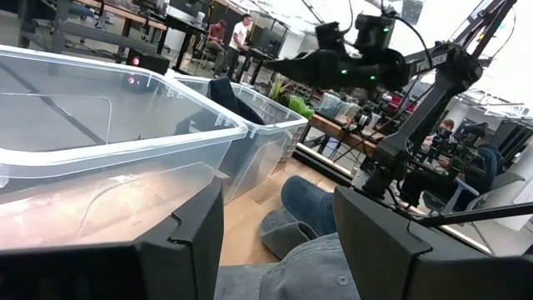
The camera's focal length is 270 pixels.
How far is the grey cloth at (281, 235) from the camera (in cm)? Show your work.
True size ≈ 5.7 cm
Edges: (269, 248), (297, 221)
Apparent size = √((297 - 269)² + (248 - 221)²) = 39 px
Depth = focal length × true size / apparent size = 270 × 5.7 / 39 = 39.5 cm
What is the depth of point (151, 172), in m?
0.24
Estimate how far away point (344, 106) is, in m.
2.31
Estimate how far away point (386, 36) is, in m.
0.48
